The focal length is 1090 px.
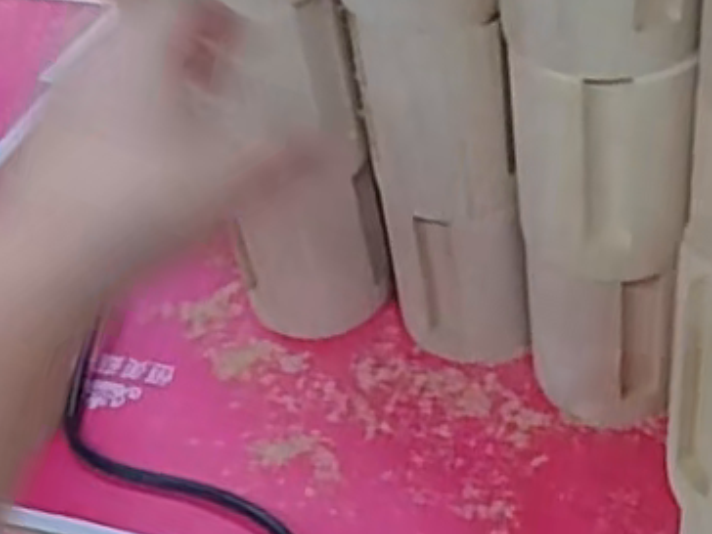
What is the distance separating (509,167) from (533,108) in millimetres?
51

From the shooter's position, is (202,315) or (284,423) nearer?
(284,423)

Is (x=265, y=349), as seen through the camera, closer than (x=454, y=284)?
No

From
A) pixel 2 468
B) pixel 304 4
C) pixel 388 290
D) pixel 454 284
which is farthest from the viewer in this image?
pixel 388 290

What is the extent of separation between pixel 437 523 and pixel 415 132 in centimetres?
17.4

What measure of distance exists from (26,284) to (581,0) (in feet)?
0.652

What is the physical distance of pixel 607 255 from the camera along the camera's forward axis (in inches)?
17.13

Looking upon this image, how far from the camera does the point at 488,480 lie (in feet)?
1.641

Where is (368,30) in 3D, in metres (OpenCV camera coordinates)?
(0.006, -0.097, 0.449)

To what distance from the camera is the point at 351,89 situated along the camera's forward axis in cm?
49.4

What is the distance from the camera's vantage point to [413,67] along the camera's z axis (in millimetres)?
448

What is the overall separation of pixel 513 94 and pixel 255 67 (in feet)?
0.366

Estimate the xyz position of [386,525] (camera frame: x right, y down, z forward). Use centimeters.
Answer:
(1.4, 11.6, 49.1)

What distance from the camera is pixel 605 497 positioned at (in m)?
0.481

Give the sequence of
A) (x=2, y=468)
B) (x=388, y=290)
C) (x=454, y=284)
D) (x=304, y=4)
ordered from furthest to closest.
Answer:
(x=388, y=290), (x=454, y=284), (x=304, y=4), (x=2, y=468)

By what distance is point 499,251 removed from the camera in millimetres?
500

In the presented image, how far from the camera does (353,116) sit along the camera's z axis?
0.501m

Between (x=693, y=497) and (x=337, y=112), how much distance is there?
242 millimetres

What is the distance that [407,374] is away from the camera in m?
0.560

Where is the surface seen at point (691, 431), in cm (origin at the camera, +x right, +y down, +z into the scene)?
(10.9, 5.4, 34.4)

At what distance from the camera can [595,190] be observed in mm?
420

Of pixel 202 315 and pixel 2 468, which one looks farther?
pixel 202 315

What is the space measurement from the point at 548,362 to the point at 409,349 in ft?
0.274
